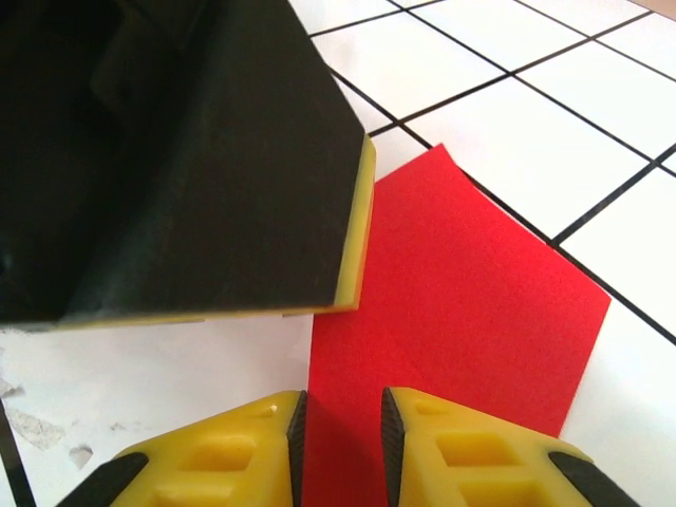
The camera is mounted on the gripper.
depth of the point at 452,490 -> It's 5.4 centimetres away.
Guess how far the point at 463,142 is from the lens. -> 21.9 centimetres or so.
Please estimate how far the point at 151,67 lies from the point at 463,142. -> Somewhere around 19.2 centimetres.
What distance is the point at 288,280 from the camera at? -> Approximately 6.1 centimetres.
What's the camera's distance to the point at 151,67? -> I'd estimate 5.3 centimetres.
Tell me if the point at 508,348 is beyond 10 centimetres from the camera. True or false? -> True
